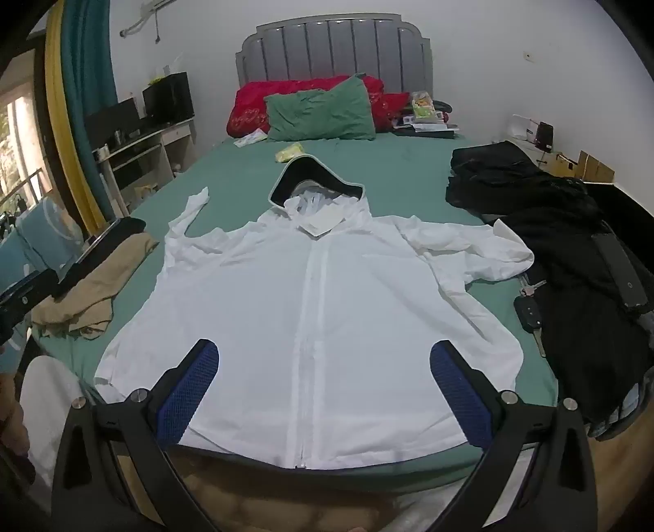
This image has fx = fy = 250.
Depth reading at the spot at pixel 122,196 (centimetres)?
~142.2 cm

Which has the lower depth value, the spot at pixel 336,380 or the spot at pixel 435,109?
The spot at pixel 336,380

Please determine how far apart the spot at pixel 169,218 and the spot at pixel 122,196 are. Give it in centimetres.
~136.9 cm

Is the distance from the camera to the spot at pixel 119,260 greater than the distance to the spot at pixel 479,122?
No

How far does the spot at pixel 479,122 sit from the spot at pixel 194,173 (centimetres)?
~209.9 cm

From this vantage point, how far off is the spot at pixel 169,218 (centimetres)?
~67.5 cm

